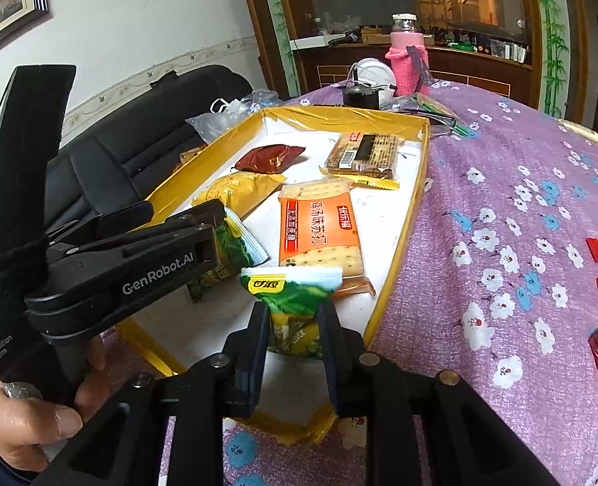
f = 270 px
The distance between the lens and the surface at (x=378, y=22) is 968 mm.
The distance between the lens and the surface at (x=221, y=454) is 44 mm.
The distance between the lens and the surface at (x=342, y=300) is 161 mm.
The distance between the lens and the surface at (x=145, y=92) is 971 mm.
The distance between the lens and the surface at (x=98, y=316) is 64 mm.
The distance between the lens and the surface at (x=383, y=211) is 215 mm.
